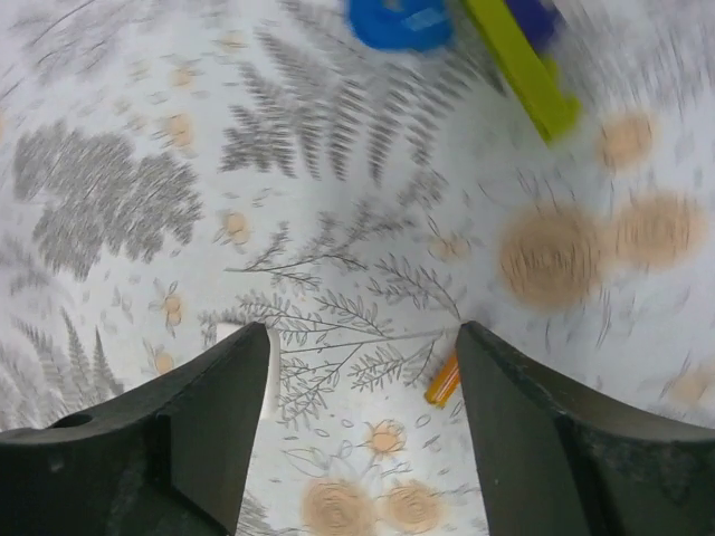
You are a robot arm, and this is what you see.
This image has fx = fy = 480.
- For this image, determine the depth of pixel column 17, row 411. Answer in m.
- Approximately 0.316 metres.
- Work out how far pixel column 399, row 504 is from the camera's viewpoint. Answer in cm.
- Approximately 24.4 centimetres.
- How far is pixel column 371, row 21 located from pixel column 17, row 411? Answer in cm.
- Approximately 32.3 centimetres.
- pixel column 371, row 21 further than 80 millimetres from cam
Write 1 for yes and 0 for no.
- 1
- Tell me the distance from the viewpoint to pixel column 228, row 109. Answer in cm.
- Approximately 24.3 centimetres.
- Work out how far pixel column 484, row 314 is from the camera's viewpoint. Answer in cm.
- Approximately 21.9 centimetres.
